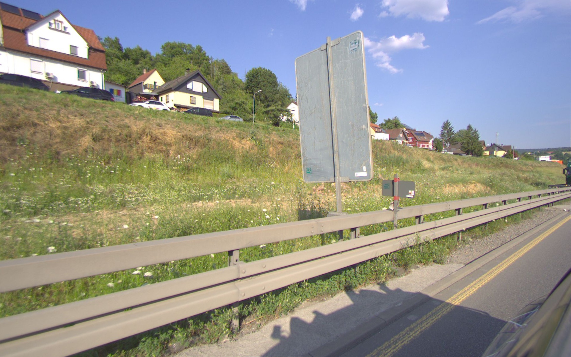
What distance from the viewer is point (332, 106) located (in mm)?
4496

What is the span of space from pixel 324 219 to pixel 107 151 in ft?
48.6

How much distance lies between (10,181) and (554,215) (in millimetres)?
20587

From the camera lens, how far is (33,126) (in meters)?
15.6

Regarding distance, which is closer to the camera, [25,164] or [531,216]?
[531,216]

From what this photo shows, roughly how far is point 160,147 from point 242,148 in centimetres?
788

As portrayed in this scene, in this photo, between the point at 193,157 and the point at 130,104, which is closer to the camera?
the point at 193,157

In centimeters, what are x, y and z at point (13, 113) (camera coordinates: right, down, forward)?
(-1417, -314, 1560)

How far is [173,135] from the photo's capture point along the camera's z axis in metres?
22.2

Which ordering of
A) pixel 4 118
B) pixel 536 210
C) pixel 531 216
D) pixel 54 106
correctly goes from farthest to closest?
pixel 54 106 → pixel 4 118 → pixel 536 210 → pixel 531 216

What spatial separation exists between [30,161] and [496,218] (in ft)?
60.9

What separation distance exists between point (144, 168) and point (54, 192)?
6425 mm

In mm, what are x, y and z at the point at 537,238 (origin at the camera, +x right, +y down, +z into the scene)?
(6036, 1440, 6975)

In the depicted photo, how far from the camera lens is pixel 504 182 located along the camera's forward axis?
25.2m

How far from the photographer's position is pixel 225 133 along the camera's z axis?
1073 inches

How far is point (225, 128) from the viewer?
1105 inches

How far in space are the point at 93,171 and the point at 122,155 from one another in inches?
98.6

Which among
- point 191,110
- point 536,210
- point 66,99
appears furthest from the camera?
point 191,110

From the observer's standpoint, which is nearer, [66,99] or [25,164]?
[25,164]

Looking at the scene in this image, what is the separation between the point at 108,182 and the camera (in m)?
13.8

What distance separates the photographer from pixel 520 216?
988cm

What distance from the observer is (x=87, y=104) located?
22217mm

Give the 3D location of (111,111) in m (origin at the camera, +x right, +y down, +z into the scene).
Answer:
(-12.51, -4.50, 21.66)
